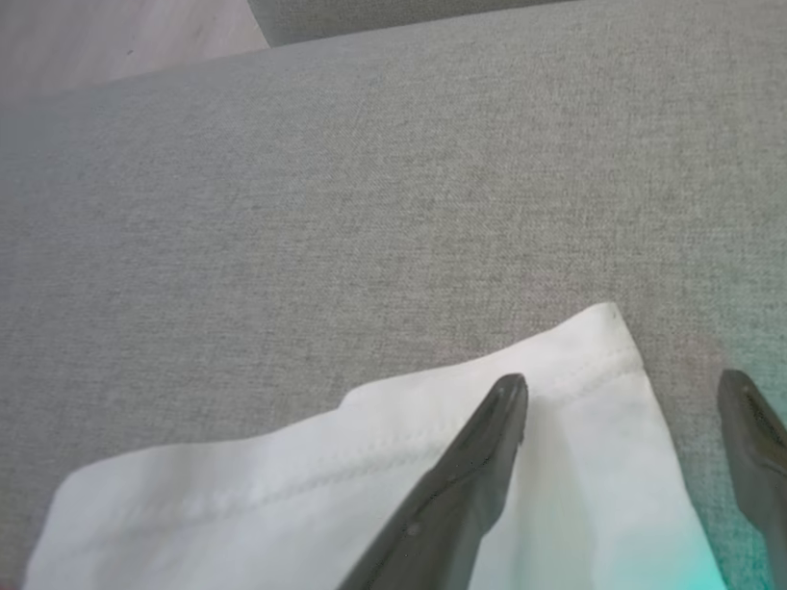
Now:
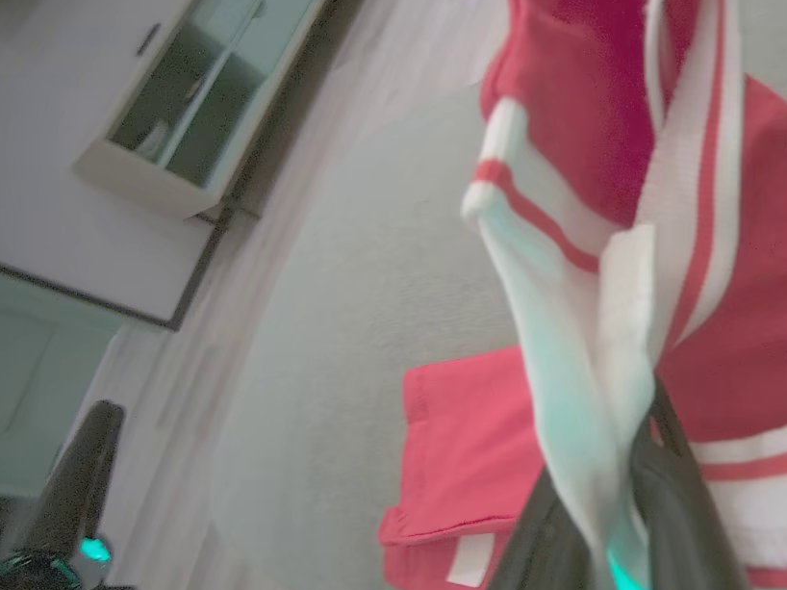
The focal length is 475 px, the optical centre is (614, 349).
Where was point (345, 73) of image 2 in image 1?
out of view
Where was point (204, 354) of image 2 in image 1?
out of view
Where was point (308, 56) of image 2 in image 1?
out of view
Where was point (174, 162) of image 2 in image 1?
out of view
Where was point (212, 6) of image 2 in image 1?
out of view
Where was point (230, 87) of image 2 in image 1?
out of view
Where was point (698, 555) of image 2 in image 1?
on the gripper
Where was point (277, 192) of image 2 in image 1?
out of view
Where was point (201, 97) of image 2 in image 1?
out of view
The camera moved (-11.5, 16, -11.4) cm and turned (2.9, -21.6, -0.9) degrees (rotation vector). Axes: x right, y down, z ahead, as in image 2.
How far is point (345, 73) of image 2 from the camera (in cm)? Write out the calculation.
Same point in image 1: out of view, so can't triangulate
Depth by eye ≈ 188.9 cm
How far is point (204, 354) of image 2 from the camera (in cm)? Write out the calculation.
Same point in image 1: out of view, so can't triangulate
Depth by eye ≈ 162.2 cm
